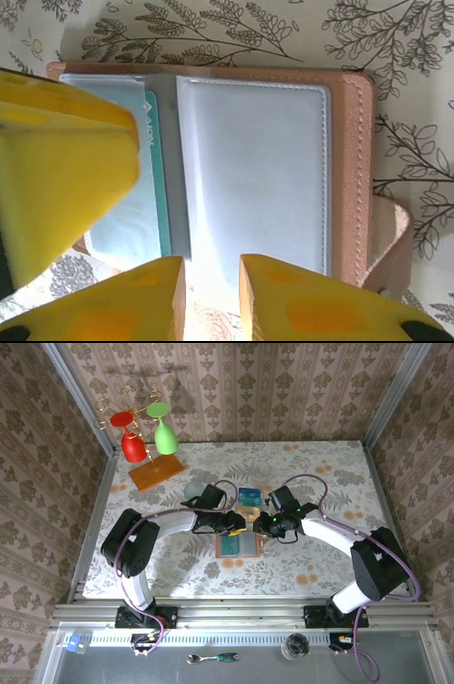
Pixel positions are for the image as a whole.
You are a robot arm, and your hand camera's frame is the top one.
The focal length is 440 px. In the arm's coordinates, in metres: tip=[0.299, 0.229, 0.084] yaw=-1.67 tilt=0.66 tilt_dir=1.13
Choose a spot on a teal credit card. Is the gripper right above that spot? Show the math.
Teal credit card: at (158, 177)
Spot straight below the gripper: (323, 181)
Error right in the picture ~ -0.069 m
Error up in the picture ~ -0.013 m
Picture right, in the arm's axes = (cos(yaw), sin(yaw)) = (cos(-1.67), sin(-1.67)) = (-0.099, -0.995)
Picture up, in the arm's axes = (-sin(yaw), cos(yaw)) = (0.995, -0.099)
Move = error right * picture right + error up * picture up = -0.069 * (-0.099, -0.995) + (-0.013) * (0.995, -0.099) = (-0.006, 0.070) m
Goal = tip + move = (0.299, 0.229) + (-0.006, 0.070) = (0.293, 0.299) m
Length of the move = sqrt((-0.006)**2 + 0.070**2) = 0.070 m
Lined up (within 0.02 m)? 0.070 >= 0.02, so no
